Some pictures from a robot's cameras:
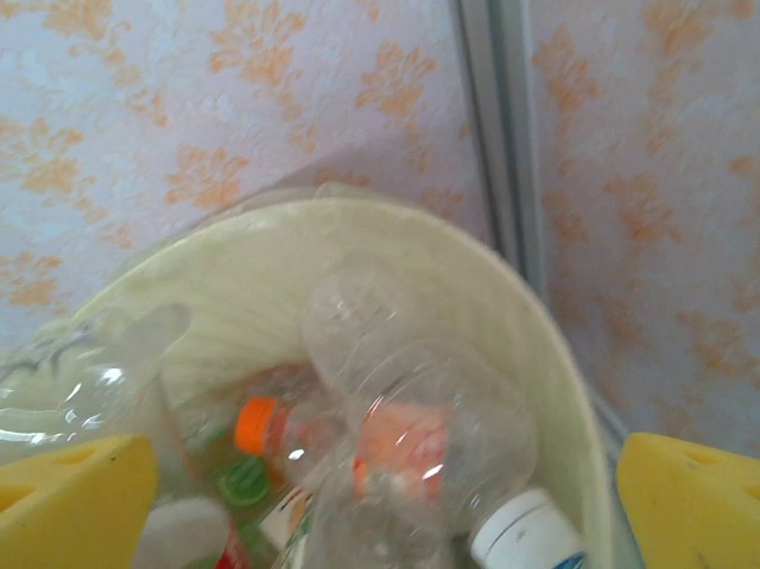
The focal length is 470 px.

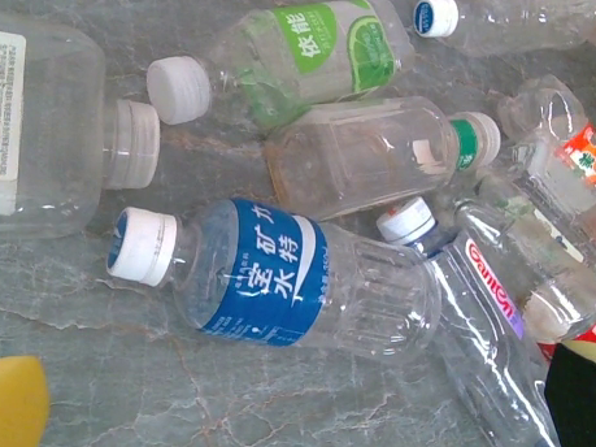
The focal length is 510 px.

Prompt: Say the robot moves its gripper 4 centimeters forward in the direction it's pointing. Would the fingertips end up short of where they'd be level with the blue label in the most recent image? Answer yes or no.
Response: yes

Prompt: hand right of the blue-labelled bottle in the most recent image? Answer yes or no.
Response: yes

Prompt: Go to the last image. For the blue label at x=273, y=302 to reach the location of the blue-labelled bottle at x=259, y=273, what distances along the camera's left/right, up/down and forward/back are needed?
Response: left by 0.6 centimeters, then up by 1.3 centimeters, then back by 0.4 centimeters

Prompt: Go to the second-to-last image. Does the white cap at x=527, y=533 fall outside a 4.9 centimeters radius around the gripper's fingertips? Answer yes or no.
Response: yes

